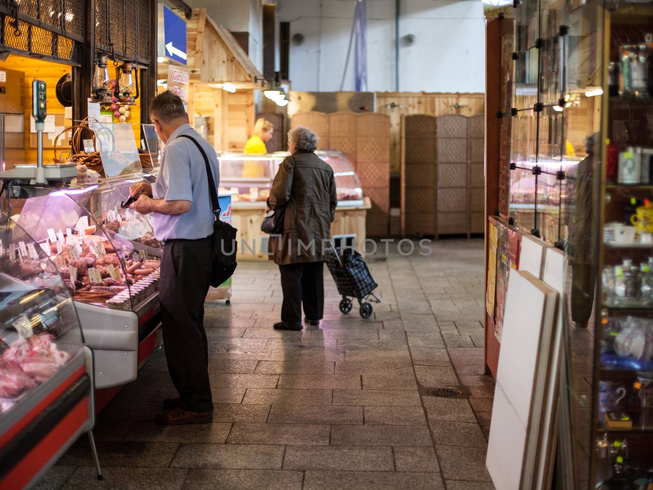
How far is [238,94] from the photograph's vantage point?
12700 millimetres

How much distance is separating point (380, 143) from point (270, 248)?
6121 mm

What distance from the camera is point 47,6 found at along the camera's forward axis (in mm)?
4992

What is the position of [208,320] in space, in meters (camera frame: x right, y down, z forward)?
(-1.10, 0.71, 7.01)

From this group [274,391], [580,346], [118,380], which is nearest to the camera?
[580,346]

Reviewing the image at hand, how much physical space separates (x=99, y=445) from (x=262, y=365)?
1.71 metres

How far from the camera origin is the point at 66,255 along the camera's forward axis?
4.43m

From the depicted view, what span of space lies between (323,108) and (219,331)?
7685 millimetres

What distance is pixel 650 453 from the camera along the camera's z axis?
2.99 metres

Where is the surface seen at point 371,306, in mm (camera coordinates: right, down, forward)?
(451, 611, 7513)

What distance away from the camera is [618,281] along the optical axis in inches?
113

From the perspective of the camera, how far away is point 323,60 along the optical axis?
15.3 m

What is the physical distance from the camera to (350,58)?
50.1ft

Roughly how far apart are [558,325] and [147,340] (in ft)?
8.03

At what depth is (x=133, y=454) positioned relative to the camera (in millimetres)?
3984

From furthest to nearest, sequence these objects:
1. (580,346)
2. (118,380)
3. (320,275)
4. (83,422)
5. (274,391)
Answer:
(320,275), (274,391), (118,380), (83,422), (580,346)

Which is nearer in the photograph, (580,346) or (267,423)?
(580,346)

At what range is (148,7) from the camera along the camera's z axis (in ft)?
24.8

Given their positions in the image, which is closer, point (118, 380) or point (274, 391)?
point (118, 380)

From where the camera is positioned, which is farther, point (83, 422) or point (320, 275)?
point (320, 275)

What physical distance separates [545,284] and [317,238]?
11.5ft

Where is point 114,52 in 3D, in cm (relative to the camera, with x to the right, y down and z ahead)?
(-182, -166, 645)

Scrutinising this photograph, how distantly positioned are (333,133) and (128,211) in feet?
24.0
